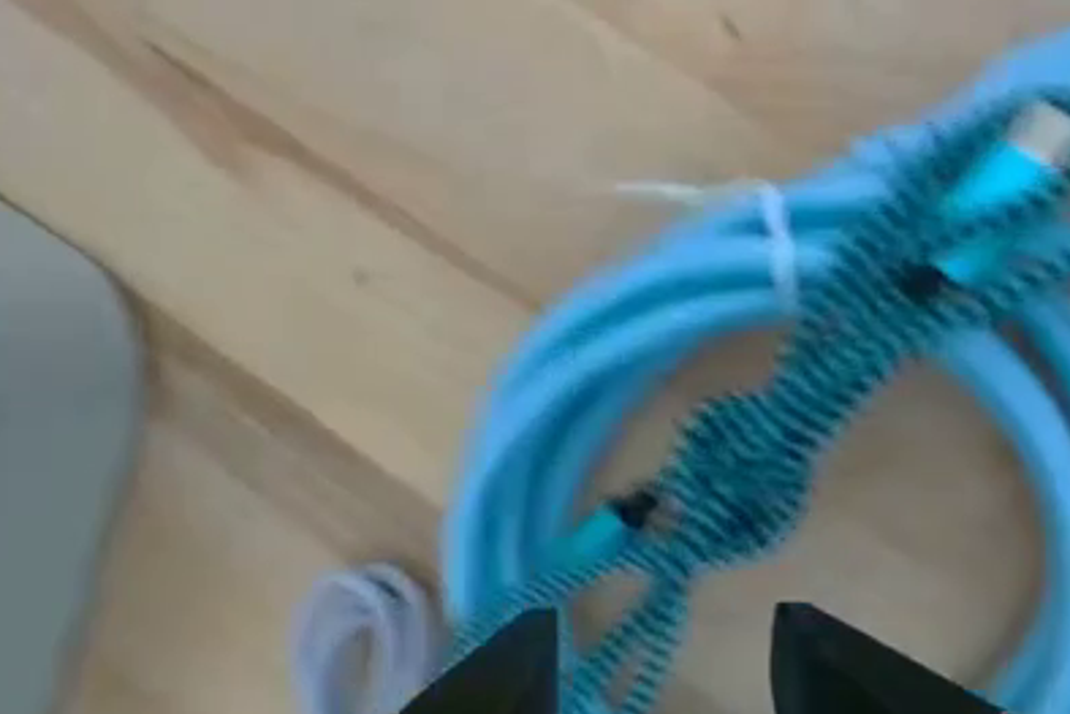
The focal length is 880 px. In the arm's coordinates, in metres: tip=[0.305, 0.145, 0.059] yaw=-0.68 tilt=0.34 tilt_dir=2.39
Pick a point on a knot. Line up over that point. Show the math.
Knot: pixel (745, 454)
Where the gripper would land: (705, 556)
Error right in the picture ≈ 0.005 m
Error up in the picture ≈ 0.017 m
Picture right, in the arm's axes = (cos(yaw), sin(yaw)) = (cos(-0.68), sin(-0.68)) = (0.778, -0.629)
Picture up, in the arm's axes = (-sin(yaw), cos(yaw)) = (0.629, 0.778)
Move = error right × picture right + error up × picture up = 0.005 × (0.778, -0.629) + 0.017 × (0.629, 0.778) = (0.015, 0.010) m
New position = tip + move = (0.305, 0.145) + (0.015, 0.010) = (0.320, 0.155) m
Distance to move = √(0.015² + 0.010²) = 0.018 m
Lined up already (within 0.02 m)? 0.018 < 0.02, so yes
